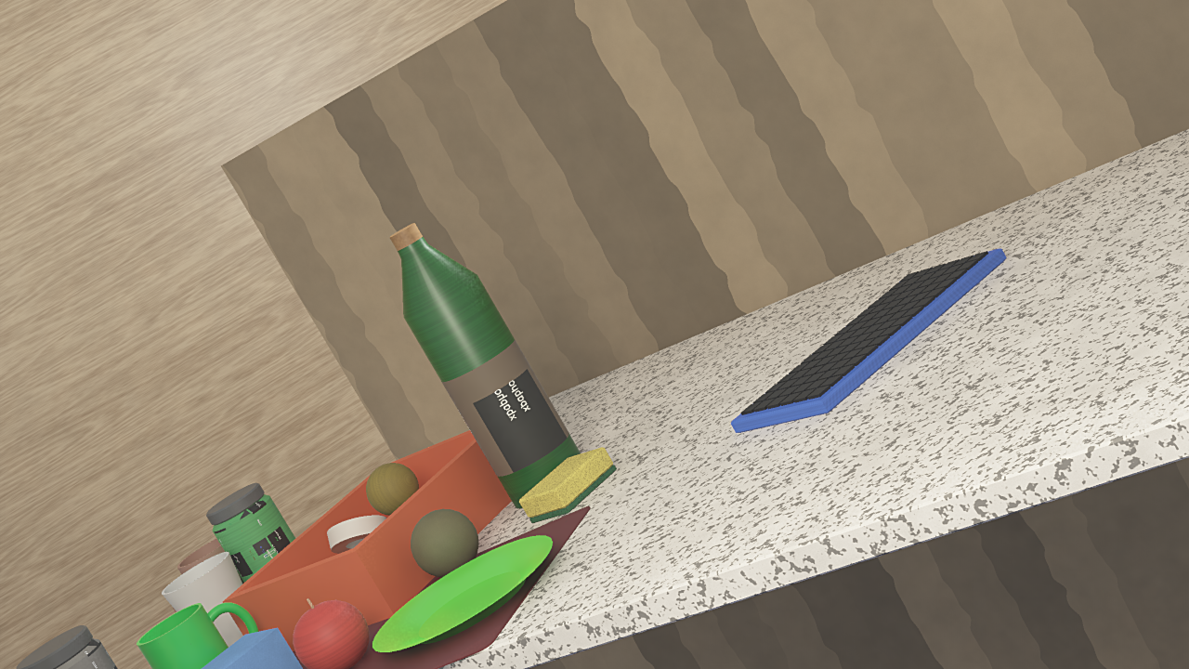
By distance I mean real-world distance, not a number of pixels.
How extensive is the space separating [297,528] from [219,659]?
96.28 inches

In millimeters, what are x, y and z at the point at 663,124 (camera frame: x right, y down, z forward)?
(81, -246, 2314)

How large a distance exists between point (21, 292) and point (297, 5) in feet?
2.82

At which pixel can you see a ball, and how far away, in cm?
(390, 487), 209.2 cm

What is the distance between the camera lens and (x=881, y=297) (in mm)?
1998

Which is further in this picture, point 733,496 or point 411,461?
point 411,461

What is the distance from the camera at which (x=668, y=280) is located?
2397mm

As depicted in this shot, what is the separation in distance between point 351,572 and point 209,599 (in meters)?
0.29

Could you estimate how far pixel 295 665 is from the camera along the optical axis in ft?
6.22

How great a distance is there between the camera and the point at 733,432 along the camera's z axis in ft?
6.19

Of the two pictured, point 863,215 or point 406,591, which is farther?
point 863,215

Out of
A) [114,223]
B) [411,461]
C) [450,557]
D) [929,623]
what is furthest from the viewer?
[114,223]

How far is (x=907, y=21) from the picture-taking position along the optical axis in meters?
2.14

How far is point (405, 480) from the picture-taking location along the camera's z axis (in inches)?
82.64

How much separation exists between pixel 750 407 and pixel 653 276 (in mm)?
558

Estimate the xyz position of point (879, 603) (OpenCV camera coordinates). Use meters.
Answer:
(0.353, 0.333, 2.452)

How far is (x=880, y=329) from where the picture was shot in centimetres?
188.3

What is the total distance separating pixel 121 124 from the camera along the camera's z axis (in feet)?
13.81
